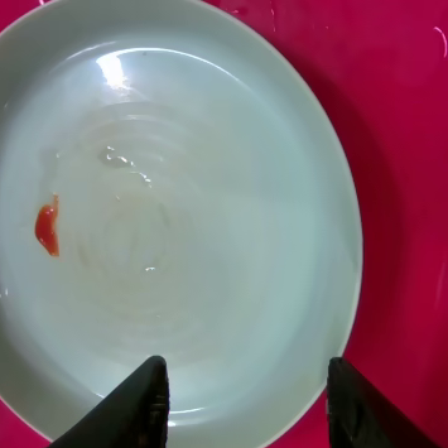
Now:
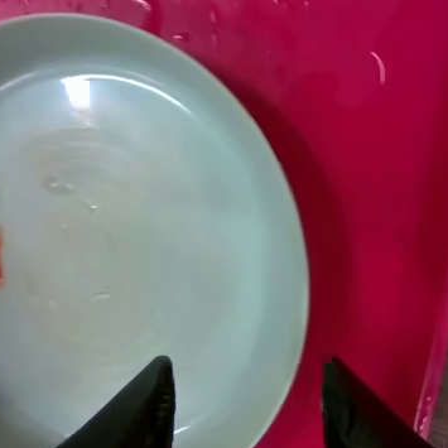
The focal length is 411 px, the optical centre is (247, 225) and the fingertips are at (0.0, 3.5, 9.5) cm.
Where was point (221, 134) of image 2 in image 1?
[277, 108]
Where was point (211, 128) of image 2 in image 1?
[267, 102]
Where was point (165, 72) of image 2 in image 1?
[223, 45]
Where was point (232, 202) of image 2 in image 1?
[287, 179]
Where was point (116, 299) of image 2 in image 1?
[164, 273]
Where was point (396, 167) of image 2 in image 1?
out of view
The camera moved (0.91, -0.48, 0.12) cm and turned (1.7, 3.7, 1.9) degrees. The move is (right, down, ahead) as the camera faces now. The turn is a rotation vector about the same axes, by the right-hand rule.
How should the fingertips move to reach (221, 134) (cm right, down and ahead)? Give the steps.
Match in image 1: (277, 108)
Lens distortion: small
Corrected for the turn = (277, 108) rotated by (-1.7, -3.7, -1.9) degrees = (247, 121)
Shift in x = 247 - 221 = 26 px
Pixels from centre = 247 - 247 = 0 px
Depth = (focal length * move right - pixels from centre * move ahead) / shift = (411 * 0.91 - 0 * 0.12) / 26 = (374.01 - 0) / 26 = 374.01 / 26 = 14.4 cm
Right of the camera = (x - centre x) * depth / focal length = (221 - 247) * 14.4 / 411 = -0.9 cm
Down from the camera = (y - centre y) * depth / focal length = (134 - 225) * 14.4 / 411 = -3.2 cm
From the fingertips = (right, down, depth) - fingertips = (-0.9, -3.2, 14.4) - (0.0, 3.5, 9.5) = (-0.9, -6.7, 4.9) cm
Would the fingertips close on that exact spot? no
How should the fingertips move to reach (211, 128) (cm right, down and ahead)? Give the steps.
Match in image 1: (267, 102)
Lens distortion: small
Corrected for the turn = (267, 102) rotated by (-1.7, -3.7, -1.9) degrees = (237, 115)
Shift in x = 237 - 211 = 26 px
Pixels from centre = 237 - 247 = -10 px
Depth = (focal length * move right - pixels from centre * move ahead) / shift = (411 * 0.91 - (-10) * 0.12) / 26 = (374.01 - (-1.2)) / 26 = 375.21 / 26 = 14.4 cm
Right of the camera = (x - centre x) * depth / focal length = (211 - 247) * 14.4 / 411 = -1.3 cm
Down from the camera = (y - centre y) * depth / focal length = (128 - 225) * 14.4 / 411 = -3.4 cm
From the fingertips = (right, down, depth) - fingertips = (-1.3, -3.4, 14.4) - (0.0, 3.5, 9.5) = (-1.3, -6.9, 4.9) cm
Would the fingertips close on that exact spot? no
